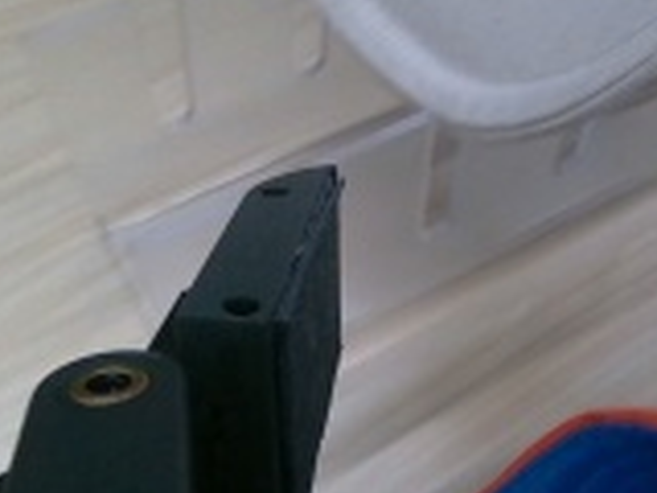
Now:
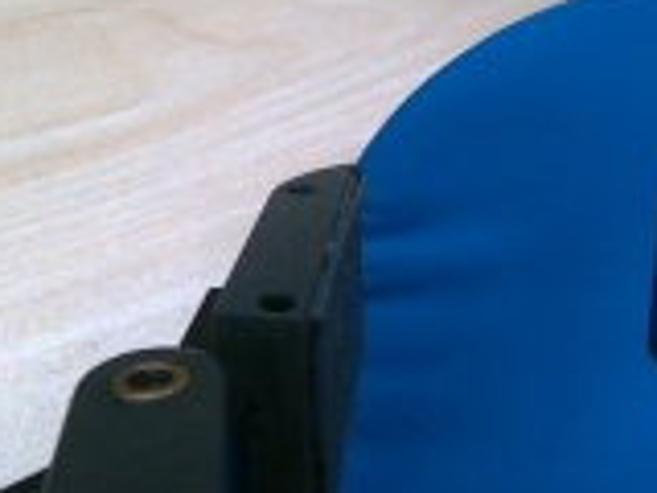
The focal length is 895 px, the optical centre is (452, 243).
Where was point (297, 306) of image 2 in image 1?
on the gripper
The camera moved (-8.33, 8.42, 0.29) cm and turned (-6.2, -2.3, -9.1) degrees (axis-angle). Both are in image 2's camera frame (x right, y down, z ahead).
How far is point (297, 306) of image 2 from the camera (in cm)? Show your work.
Same point in image 1: it moves with the camera, so can't triangulate
Depth ≈ 7.9 cm
